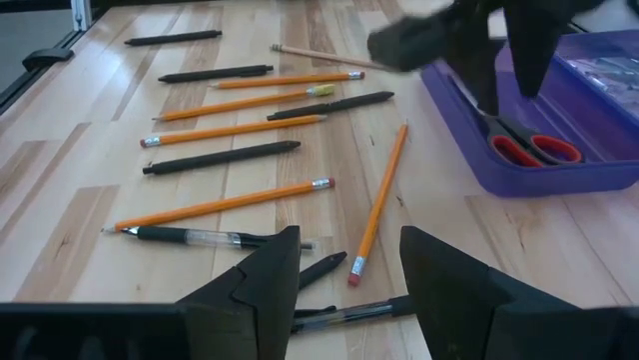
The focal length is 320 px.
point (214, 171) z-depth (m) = 0.293
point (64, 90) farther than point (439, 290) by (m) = 0.318
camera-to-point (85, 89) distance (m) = 0.398
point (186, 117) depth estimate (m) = 0.351
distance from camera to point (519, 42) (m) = 0.242
